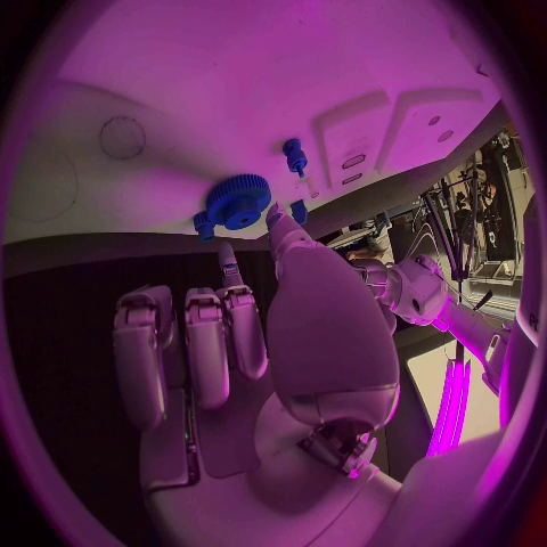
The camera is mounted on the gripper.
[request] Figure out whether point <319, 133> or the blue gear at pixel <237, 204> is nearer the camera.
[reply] Point <319, 133>, I think.
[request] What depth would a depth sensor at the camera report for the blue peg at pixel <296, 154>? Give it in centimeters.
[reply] Roughly 9.2 cm.
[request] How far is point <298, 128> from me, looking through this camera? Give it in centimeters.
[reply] 8.1 cm, roughly.
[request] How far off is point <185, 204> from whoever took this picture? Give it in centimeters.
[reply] About 11.7 cm from the camera.
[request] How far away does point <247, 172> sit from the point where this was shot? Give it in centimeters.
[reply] Depth: 11.2 cm.
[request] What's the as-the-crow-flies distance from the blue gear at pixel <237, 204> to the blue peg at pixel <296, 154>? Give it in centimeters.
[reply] Just about 5.8 cm.
